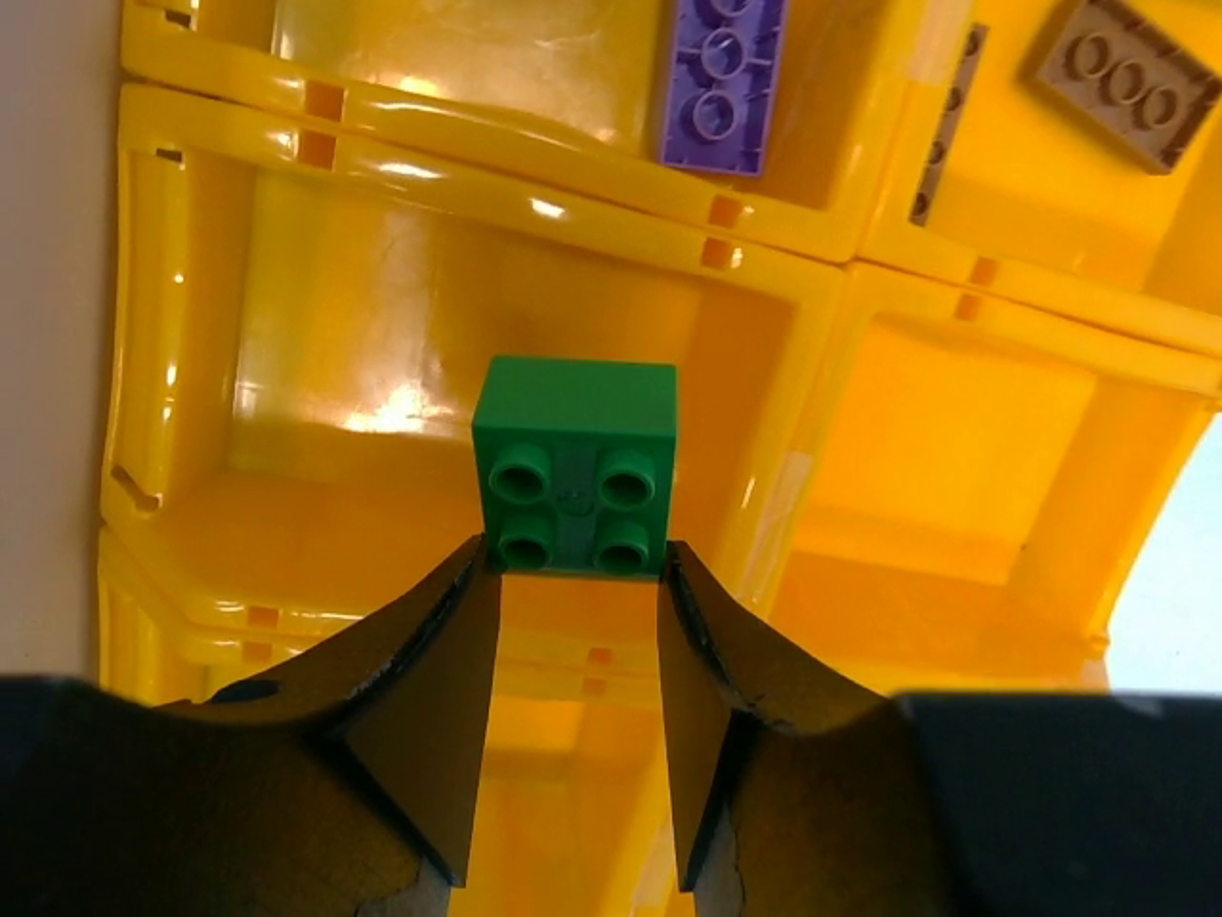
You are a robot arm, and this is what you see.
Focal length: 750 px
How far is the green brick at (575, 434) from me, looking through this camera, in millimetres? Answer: It's roughly 115 millimetres from the lens.
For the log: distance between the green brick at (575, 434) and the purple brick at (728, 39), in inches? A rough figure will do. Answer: I get 6 inches.
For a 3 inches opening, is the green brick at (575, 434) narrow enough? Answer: Yes
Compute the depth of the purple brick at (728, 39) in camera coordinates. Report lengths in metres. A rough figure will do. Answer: The purple brick at (728, 39) sits about 0.21 metres away.
